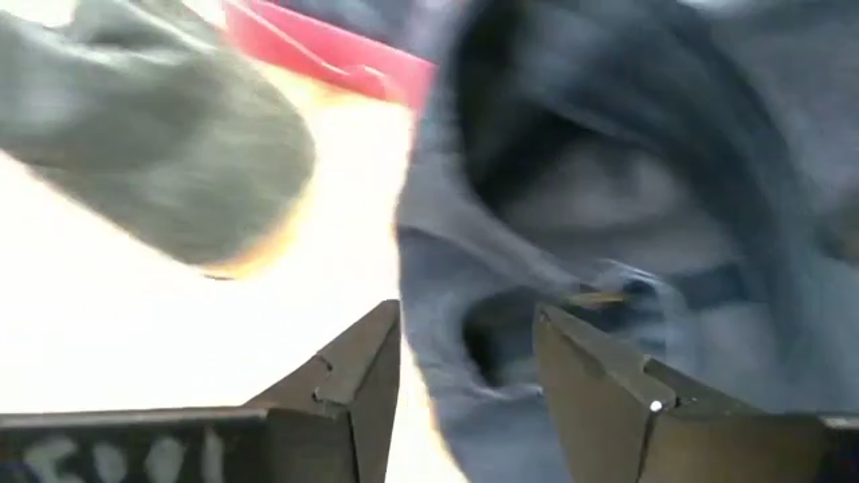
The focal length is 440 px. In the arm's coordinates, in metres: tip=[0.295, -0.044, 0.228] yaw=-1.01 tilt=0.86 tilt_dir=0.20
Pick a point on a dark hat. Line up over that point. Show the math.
Dark hat: pixel (148, 121)
Going straight down, the gripper lands at: (326, 401)
Error right in the picture ≈ -0.128 m
Error up in the picture ≈ 0.141 m
Picture right, in the arm's axes = (cos(yaw), sin(yaw)) = (cos(-1.01), sin(-1.01)) = (0.532, -0.847)
Picture up, in the arm's axes = (-sin(yaw), cos(yaw)) = (0.847, 0.532)
Move = error right × picture right + error up × picture up = -0.128 × (0.532, -0.847) + 0.141 × (0.847, 0.532) = (0.051, 0.183) m
Target = tip + move = (0.295, -0.044) + (0.051, 0.183) = (0.346, 0.139) m
Distance to move = √(0.051² + 0.183²) = 0.190 m
Lined up before the move (within 0.02 m)? 0.190 ≥ 0.02, so no
